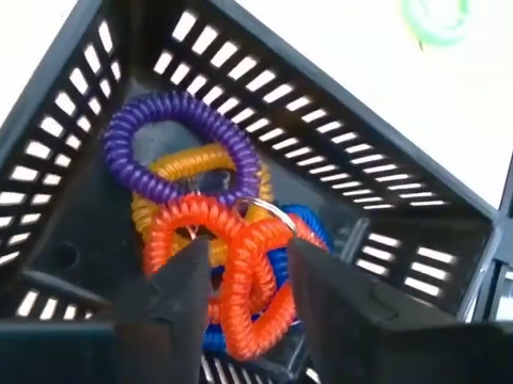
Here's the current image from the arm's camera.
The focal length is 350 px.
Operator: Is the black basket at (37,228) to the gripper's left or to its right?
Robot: left
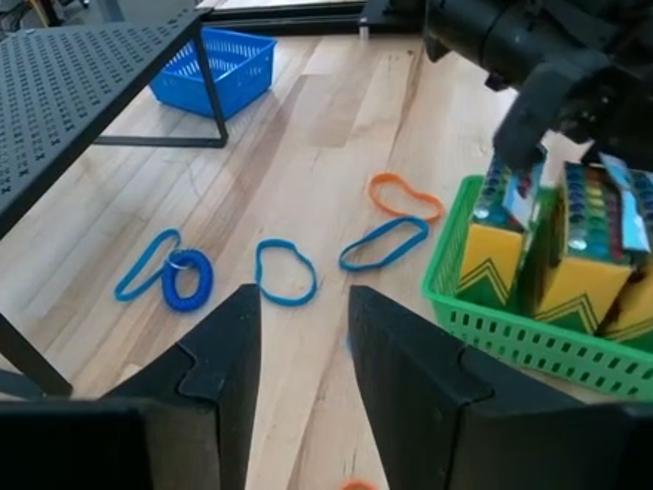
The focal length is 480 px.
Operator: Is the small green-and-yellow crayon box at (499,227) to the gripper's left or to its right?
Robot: right
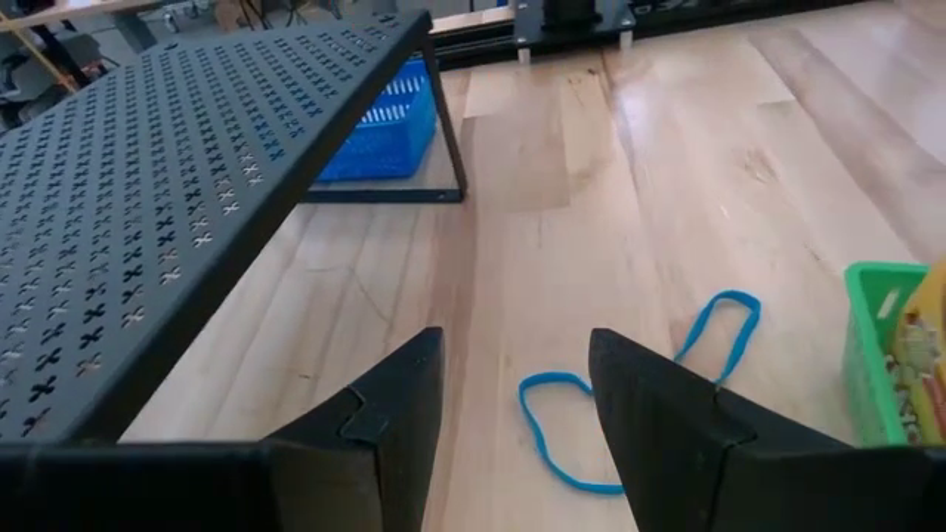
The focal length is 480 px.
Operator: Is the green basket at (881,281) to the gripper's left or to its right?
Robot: right
